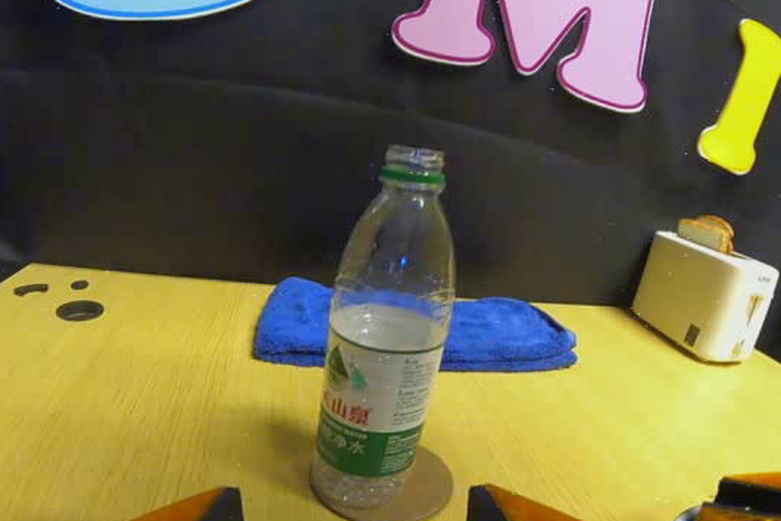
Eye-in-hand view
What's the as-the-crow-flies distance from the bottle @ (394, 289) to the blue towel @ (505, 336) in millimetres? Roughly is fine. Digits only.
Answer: 317
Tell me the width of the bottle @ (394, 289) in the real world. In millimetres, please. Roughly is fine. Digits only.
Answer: 57
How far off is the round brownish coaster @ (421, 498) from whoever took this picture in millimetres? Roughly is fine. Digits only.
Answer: 264
